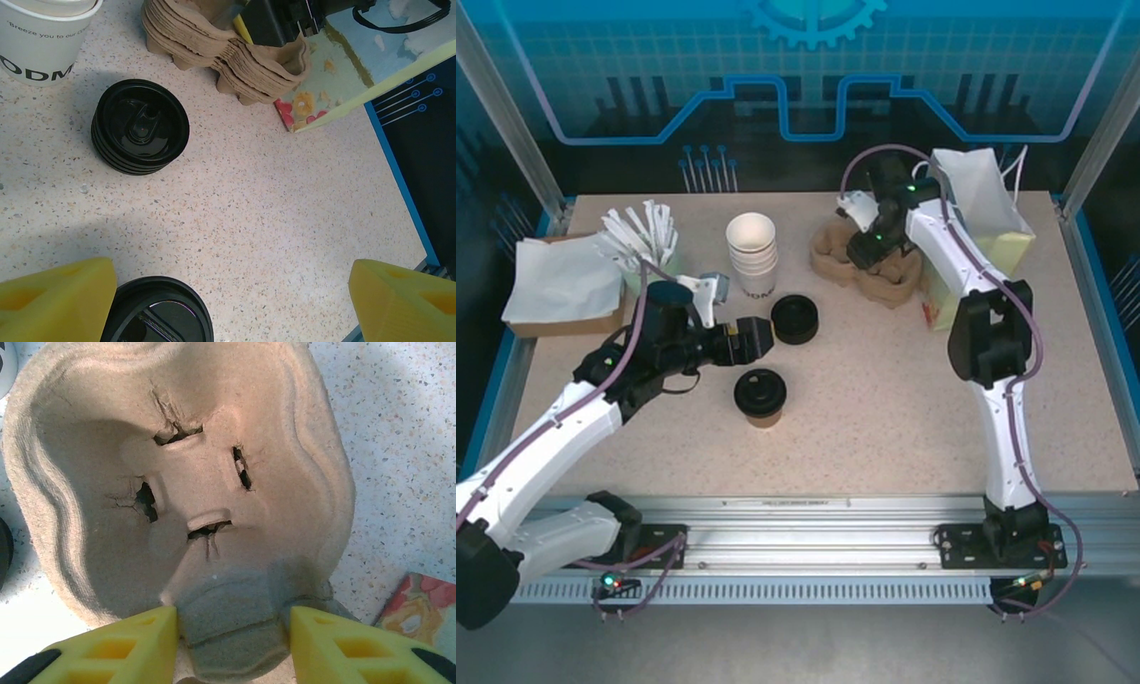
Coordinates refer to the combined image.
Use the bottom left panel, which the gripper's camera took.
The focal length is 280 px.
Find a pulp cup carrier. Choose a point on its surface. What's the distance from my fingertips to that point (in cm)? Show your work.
Where the fingertips would meet: at (233, 619), depth ≈ 9.3 cm
Pulp cup carrier: at (214, 449), depth ≈ 13.6 cm
Forward = object depth - fingertip depth = 13.6 - 9.3 = 4.3 cm
Right of the fingertips ≈ -0.9 cm
Down from the fingertips ≈ -6.7 cm
Distance = √(forward² + right² + down²) = √(4.3² + (-0.9)² + (-6.7)²) = 8.0 cm
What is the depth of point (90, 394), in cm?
10.2
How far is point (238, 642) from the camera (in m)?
0.091
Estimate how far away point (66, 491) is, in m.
0.095
